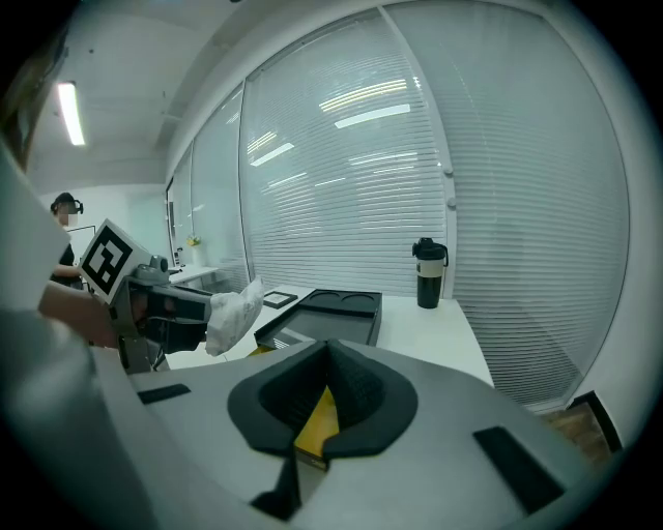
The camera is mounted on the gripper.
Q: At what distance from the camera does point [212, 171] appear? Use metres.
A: Looks like 1.03 metres.
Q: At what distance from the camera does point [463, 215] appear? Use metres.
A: Looks like 0.40 metres.
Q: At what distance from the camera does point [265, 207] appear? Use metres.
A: Looks like 0.79 metres.
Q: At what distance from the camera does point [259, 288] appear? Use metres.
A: Looks like 0.19 metres.
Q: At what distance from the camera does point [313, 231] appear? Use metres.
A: Looks like 0.67 metres.
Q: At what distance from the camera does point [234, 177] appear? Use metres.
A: Looks like 0.88 metres.
